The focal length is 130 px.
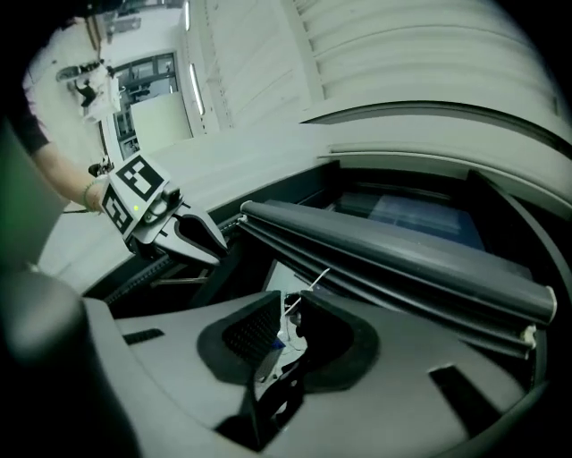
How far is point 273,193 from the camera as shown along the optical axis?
0.539 metres

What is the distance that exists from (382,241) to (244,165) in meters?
0.477

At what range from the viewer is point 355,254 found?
169 millimetres

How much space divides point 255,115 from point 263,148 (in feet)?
5.047

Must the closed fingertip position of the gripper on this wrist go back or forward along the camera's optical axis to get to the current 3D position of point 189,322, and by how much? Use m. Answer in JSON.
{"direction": "back", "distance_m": 0.061}

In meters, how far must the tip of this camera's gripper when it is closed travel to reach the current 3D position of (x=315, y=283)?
0.107

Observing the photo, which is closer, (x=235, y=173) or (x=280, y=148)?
(x=235, y=173)

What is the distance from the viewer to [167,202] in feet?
0.505

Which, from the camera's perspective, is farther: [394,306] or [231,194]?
[231,194]

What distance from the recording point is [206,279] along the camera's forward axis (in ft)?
1.270

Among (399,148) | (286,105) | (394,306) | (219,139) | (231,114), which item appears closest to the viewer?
(394,306)

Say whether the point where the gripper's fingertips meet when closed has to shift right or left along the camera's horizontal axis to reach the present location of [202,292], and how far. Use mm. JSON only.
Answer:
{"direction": "left", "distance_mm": 273}

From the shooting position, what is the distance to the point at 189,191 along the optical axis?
0.358m

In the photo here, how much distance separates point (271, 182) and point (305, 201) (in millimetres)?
216

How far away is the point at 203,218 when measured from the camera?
0.194 m

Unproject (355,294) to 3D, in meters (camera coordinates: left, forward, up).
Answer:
(-0.086, 0.150, -0.088)

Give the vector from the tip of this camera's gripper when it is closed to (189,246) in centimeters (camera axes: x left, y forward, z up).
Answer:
(12.2, 4.7, 2.6)

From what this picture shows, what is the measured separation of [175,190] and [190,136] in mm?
4783

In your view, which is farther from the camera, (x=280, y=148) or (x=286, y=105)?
(x=286, y=105)

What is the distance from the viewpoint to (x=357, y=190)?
823mm

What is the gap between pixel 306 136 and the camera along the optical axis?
61.4 centimetres

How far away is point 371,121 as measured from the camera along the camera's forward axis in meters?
0.567

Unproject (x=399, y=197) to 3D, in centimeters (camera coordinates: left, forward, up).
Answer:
(-62.9, 62.4, 16.2)

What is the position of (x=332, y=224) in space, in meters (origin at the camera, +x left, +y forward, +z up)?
(-0.077, 0.220, 0.003)

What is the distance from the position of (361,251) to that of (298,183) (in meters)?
0.518

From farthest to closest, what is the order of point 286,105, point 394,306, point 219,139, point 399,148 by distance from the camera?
point 286,105 → point 399,148 → point 219,139 → point 394,306

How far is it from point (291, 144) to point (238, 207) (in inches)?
15.36
